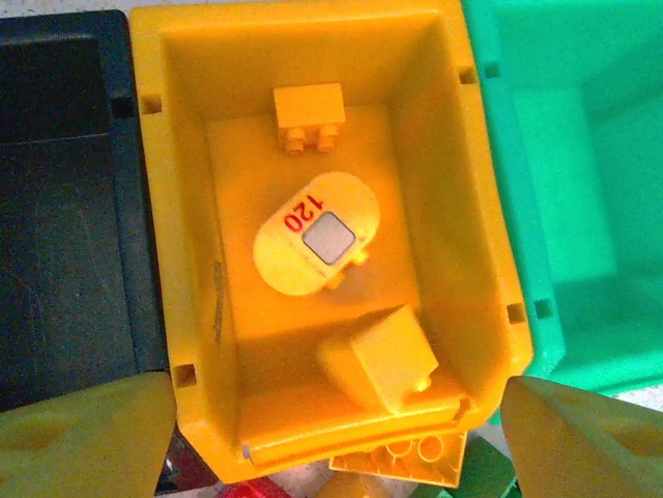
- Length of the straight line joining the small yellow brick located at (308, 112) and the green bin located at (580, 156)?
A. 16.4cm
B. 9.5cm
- A. 16.4cm
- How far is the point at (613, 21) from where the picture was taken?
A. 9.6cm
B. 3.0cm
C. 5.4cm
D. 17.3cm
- D. 17.3cm
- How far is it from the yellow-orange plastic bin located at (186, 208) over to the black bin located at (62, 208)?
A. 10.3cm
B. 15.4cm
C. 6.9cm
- A. 10.3cm
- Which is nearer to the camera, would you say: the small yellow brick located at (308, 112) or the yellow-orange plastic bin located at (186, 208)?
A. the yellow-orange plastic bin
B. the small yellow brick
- A. the yellow-orange plastic bin
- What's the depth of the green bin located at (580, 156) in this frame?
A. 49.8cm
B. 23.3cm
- B. 23.3cm
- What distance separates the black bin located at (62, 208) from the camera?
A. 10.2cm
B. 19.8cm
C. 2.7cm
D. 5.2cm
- B. 19.8cm
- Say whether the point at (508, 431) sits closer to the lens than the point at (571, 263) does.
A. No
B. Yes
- B. Yes
